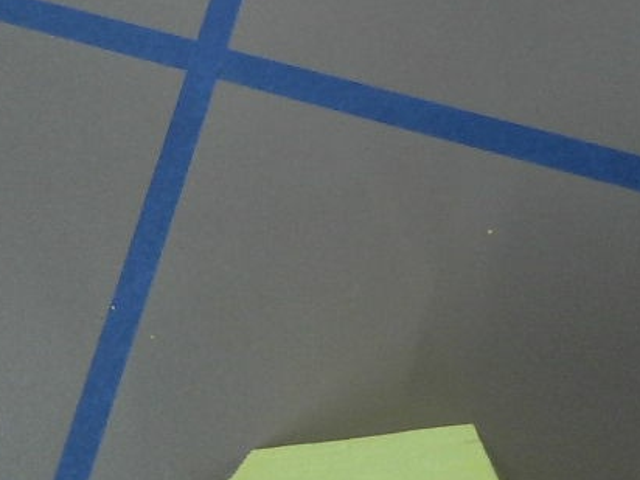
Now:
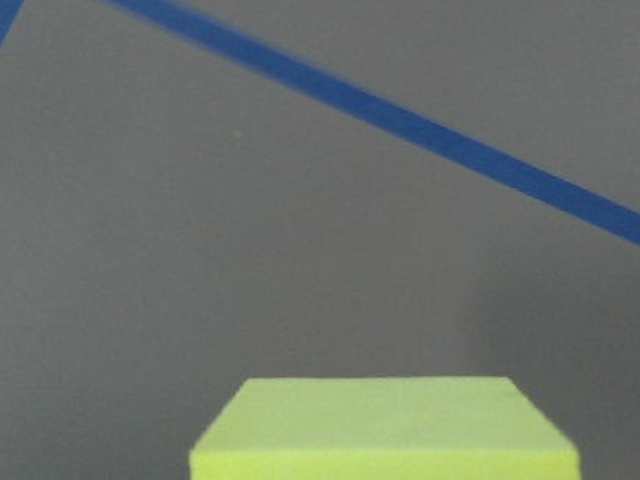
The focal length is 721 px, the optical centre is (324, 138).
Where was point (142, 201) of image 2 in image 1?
[385, 328]
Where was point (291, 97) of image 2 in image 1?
[539, 176]
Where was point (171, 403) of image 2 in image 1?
out of view
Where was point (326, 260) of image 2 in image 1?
[624, 368]
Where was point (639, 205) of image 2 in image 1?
out of view
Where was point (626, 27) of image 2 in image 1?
out of view
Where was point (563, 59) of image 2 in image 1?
out of view
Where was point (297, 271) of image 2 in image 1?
[590, 387]
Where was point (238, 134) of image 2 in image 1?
[485, 231]
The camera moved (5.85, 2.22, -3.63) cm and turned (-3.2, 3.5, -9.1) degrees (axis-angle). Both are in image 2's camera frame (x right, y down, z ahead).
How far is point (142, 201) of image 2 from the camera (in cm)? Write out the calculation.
Match in image 1: (385, 328)
Lens distortion: small
Corrected for the turn = (385, 328) rotated by (3.2, -3.5, 9.1) degrees = (313, 289)
Shift in x = 313 − 142 = 171 px
Pixels from centre = 313 − 324 = -11 px
Depth = (focal length × move right − pixels from centre × move ahead) ÷ shift = (721 × 5.85 − (-11) × (-3.63)) ÷ 171 = (4217.85 − 39.93) ÷ 171 = 4177.92 ÷ 171 = 24.4 cm
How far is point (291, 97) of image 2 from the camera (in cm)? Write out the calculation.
Match in image 1: (539, 176)
Lens distortion: small
Corrected for the turn = (539, 176) rotated by (3.2, -3.5, 9.1) degrees = (486, 165)
Shift in x = 486 − 291 = 195 px
Pixels from centre = 486 − 324 = 162 px
Depth = (focal length × move right − pixels from centre × move ahead) ÷ shift = (721 × 5.85 − 162 × (-3.63)) ÷ 195 = (4217.85 − (-588.06)) ÷ 195 = 4805.91 ÷ 195 = 24.6 cm
